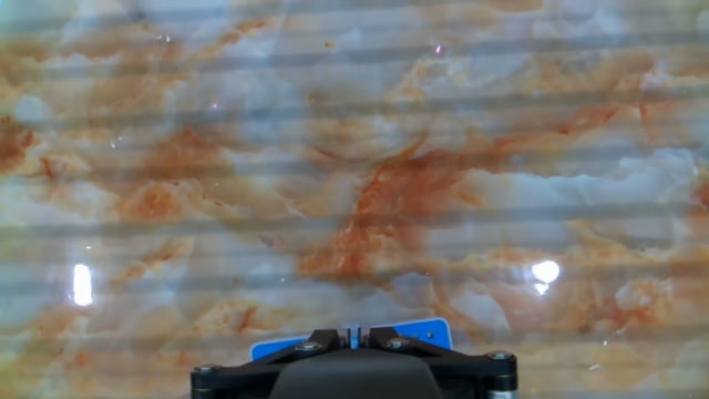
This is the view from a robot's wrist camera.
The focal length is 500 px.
- d(the surface at <207, 210>, the surface at <92, 355>): 5 inches
- the surface at <503, 67> camera range: 14 inches
- distance from camera to the surface at <543, 360>: 13 inches
